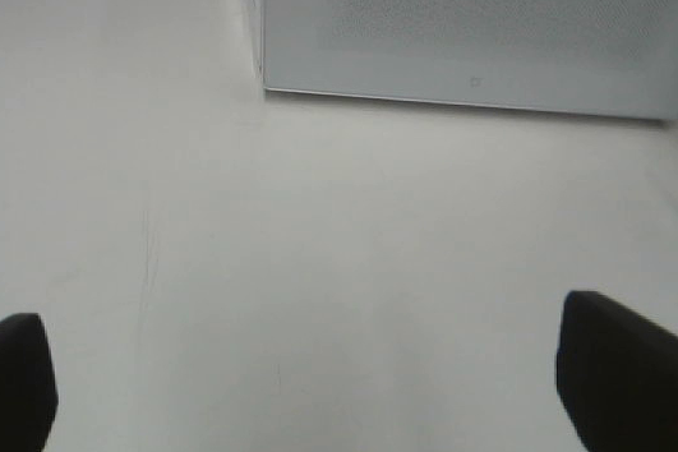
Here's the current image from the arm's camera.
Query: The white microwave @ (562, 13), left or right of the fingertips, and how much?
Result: 19.8 centimetres right
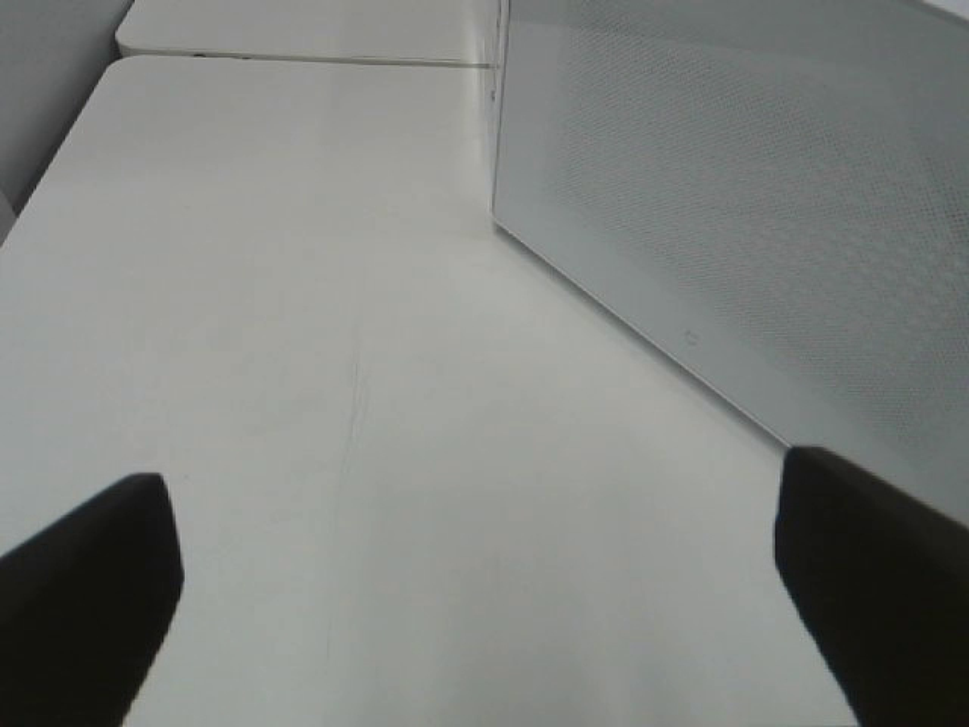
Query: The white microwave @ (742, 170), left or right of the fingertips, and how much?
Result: 13.0 centimetres right
